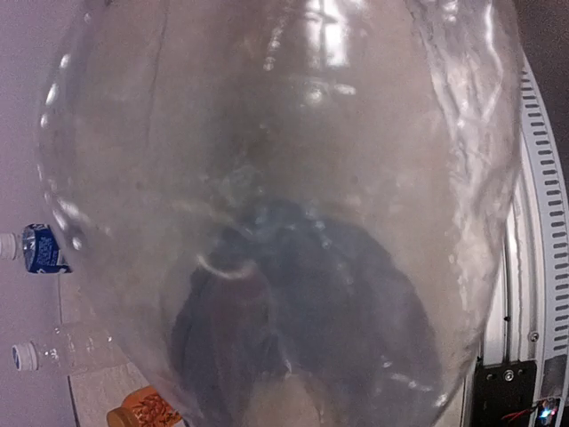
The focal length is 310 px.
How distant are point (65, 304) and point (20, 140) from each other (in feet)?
1.184

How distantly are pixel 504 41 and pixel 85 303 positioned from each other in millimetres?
758

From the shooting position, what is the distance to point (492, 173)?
0.278 metres

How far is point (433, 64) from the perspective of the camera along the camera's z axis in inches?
12.26

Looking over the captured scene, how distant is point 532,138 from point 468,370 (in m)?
0.252

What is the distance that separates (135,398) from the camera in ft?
1.015

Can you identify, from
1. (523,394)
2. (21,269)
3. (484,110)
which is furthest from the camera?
(21,269)

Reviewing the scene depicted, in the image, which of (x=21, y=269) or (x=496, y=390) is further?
(x=21, y=269)

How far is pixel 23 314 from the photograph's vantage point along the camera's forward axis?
46.0 centimetres

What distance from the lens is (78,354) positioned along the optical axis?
0.891 ft

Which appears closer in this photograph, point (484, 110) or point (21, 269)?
point (484, 110)

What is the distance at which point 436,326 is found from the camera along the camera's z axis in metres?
0.281

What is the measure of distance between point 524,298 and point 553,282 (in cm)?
3.8

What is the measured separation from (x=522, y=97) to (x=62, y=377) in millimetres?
943

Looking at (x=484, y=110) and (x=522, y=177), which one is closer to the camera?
(x=522, y=177)

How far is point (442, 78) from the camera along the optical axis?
0.306 m

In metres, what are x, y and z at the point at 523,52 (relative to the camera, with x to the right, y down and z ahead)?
(0.282, -0.192, 0.262)

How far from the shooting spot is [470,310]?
27.0 centimetres

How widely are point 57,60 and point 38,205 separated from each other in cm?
35.5

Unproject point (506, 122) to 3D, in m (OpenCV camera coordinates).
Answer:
(0.238, -0.099, 0.271)

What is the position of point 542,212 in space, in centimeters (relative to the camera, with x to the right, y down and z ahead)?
(26.1, -0.2, 24.5)

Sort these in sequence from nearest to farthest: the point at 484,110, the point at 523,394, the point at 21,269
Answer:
the point at 523,394, the point at 484,110, the point at 21,269

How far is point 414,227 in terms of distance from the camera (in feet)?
0.978
